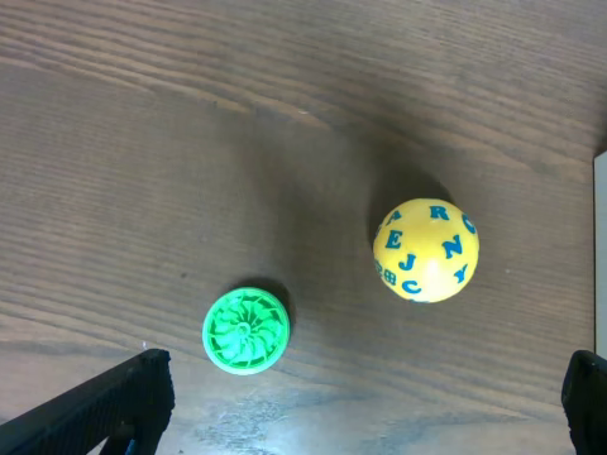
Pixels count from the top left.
(1) Is the tool tip closer to the yellow ball or the green disc? Answer in a sentence.
Solution: Relative to the fingertips, the closer of the yellow ball and the green disc is the yellow ball.
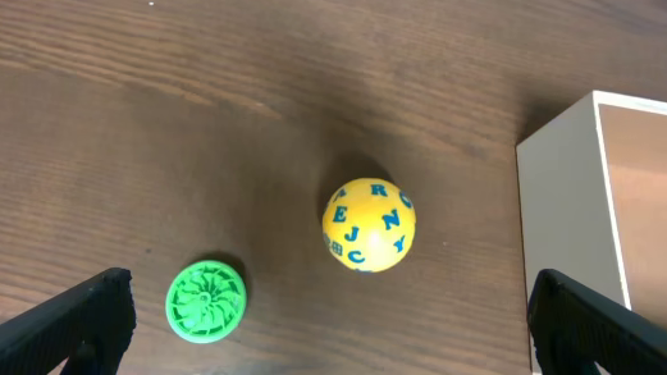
(2) Is the tool tip closer to the yellow ball or the green disc? Answer in a sentence.
Solution: Relative to the fingertips, the closer of the yellow ball and the green disc is the yellow ball.
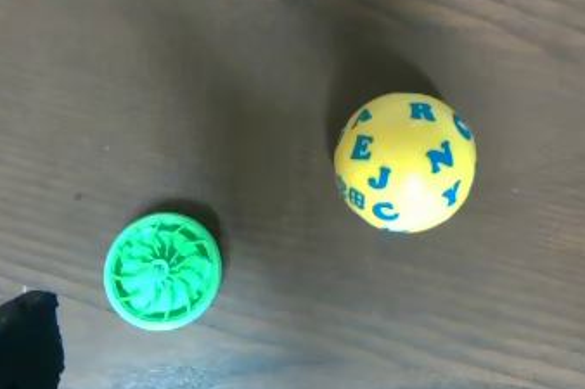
(3) Is the tool tip closer to the green disc or the yellow ball? Answer in a sentence.
Solution: Relative to the fingertips, the closer of the green disc and the yellow ball is the yellow ball.
